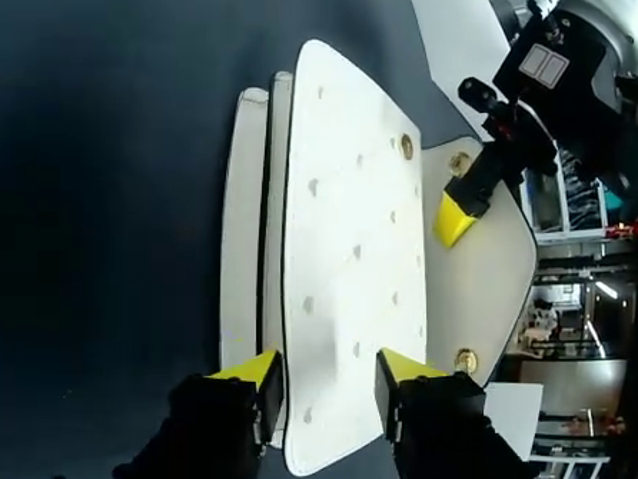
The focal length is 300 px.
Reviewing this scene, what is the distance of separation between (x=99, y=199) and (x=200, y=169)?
0.055 metres

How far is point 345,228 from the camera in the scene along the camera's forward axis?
13.4 centimetres

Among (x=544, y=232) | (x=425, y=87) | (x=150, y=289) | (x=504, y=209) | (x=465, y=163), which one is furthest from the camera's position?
(x=544, y=232)

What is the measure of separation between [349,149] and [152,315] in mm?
121

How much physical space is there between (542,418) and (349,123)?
10.847 feet

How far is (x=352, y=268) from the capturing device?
136 millimetres

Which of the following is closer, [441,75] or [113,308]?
[113,308]

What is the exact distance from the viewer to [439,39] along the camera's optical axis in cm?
39.4

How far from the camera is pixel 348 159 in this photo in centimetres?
13.9

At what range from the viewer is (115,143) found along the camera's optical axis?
0.361 feet

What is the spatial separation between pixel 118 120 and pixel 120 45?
0.149ft

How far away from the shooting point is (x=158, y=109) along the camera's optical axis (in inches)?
4.92

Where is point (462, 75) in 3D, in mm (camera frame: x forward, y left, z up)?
(394, -229, 264)

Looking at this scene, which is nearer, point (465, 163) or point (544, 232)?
point (465, 163)

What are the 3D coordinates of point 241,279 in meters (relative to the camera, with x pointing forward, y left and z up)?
(0.140, 0.037, -0.019)

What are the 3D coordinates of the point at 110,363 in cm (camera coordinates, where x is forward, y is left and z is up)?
(10.2, 9.2, -5.5)

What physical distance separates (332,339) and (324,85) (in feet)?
0.375

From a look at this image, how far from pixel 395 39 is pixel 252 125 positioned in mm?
306

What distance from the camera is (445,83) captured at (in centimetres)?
42.2

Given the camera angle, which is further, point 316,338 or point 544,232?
point 544,232

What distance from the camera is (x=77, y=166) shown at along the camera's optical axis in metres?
0.097

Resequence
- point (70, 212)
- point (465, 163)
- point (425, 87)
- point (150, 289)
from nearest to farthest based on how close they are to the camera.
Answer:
1. point (70, 212)
2. point (150, 289)
3. point (465, 163)
4. point (425, 87)

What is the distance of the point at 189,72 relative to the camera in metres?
0.137
